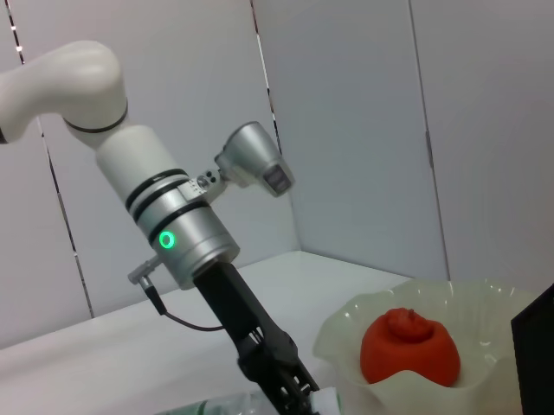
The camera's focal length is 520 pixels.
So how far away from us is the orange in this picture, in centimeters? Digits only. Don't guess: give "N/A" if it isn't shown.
46.0
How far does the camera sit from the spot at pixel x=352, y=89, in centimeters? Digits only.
77.7
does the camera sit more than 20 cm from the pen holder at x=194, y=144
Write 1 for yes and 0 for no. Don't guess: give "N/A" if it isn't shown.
N/A
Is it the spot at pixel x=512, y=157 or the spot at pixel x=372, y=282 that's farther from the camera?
spot at pixel x=372, y=282
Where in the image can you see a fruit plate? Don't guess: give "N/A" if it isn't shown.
x=486, y=298
